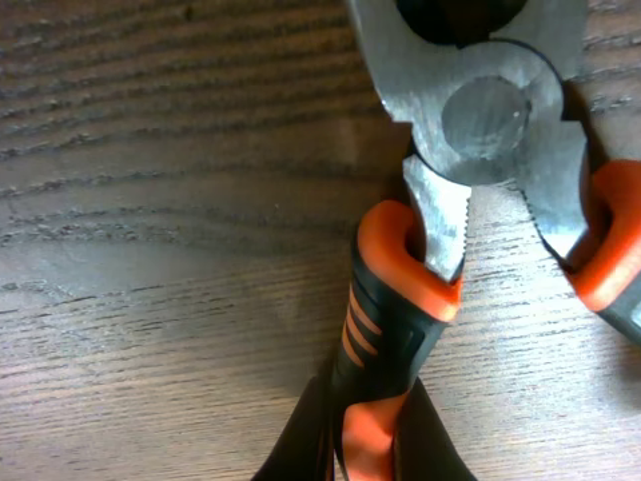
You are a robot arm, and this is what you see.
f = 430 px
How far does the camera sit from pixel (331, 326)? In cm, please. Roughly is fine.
9 cm.
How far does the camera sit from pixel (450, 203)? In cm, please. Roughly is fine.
6 cm.
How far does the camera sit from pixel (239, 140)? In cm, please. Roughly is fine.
7 cm.
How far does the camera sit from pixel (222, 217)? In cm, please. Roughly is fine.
8 cm.
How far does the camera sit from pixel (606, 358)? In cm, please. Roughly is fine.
9 cm.
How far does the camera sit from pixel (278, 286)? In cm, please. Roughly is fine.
8 cm.
